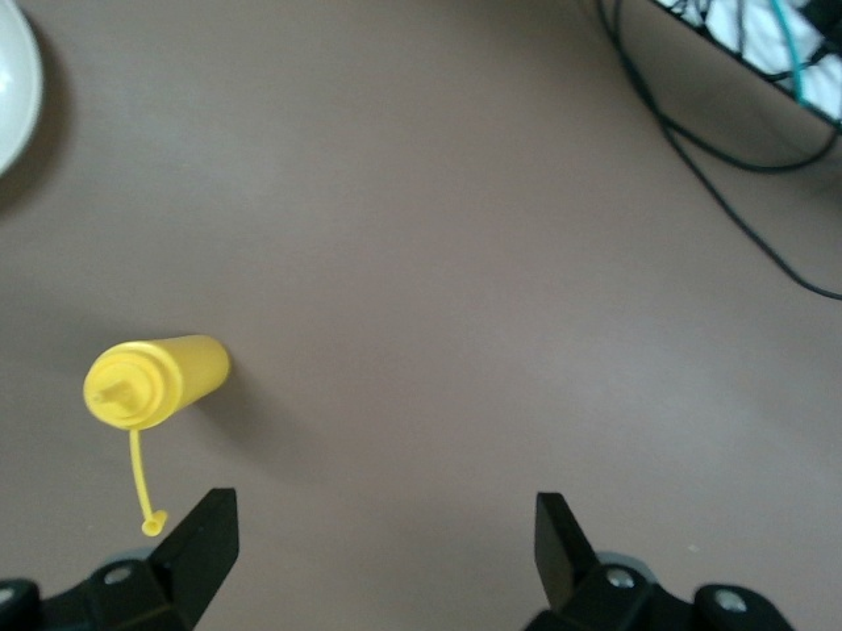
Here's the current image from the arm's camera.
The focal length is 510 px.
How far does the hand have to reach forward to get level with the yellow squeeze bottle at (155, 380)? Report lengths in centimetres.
Looks like 10.3 centimetres.
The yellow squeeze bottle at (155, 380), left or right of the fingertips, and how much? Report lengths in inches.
5.0 inches to the left.
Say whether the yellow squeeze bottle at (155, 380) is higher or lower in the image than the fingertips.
In the image, the yellow squeeze bottle at (155, 380) appears higher than the fingertips.
